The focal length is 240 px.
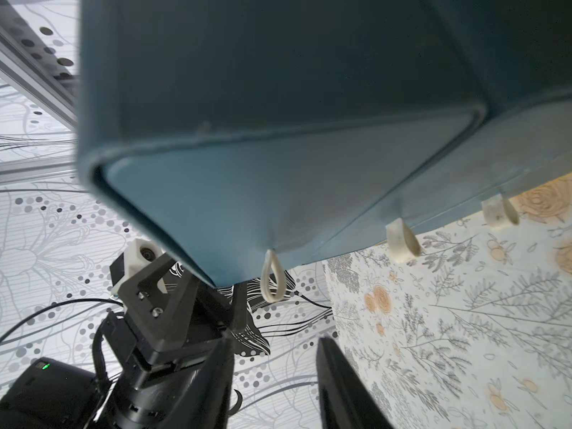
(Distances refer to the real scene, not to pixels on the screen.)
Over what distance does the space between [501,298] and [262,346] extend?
52.1 cm

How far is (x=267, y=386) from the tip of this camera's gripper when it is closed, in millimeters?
612

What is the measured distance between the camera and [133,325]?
18.7 centimetres

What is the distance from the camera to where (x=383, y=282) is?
0.36 metres

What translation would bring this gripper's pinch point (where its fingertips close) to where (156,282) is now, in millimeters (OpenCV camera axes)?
(-106, 3, 103)

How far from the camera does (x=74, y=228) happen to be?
52.8 centimetres

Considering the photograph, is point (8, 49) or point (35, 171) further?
point (35, 171)

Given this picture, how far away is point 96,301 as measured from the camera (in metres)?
0.53

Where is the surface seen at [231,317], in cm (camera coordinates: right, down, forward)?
(-5.2, 9.0, 22.2)

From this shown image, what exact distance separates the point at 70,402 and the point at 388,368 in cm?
40.3

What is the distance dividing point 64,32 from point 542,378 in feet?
1.84

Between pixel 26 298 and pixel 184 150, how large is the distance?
73.5cm

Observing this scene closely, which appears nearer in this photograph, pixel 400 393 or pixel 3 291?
pixel 400 393

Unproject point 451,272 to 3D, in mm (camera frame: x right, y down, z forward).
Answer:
(165, 54, 249)

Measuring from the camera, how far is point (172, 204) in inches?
1.93

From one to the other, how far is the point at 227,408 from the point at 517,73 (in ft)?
0.38

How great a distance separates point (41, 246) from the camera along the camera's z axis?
50.9 cm

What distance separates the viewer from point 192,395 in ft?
0.21

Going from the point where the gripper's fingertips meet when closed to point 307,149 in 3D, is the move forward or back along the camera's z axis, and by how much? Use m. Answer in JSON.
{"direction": "back", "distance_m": 0.052}

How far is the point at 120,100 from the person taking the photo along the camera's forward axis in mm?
35

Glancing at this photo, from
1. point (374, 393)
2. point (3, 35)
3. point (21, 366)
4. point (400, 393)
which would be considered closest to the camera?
point (3, 35)

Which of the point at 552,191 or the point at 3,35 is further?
the point at 3,35

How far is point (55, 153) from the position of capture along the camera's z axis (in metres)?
0.50

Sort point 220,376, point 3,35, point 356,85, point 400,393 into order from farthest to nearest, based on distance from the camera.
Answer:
point 400,393 > point 3,35 > point 220,376 > point 356,85

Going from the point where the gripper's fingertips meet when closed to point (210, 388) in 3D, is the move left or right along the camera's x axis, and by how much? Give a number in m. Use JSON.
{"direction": "left", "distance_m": 0.017}

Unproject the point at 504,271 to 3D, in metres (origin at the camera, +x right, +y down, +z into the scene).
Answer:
(0.176, 0.043, 0.202)

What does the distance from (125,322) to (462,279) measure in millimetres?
309
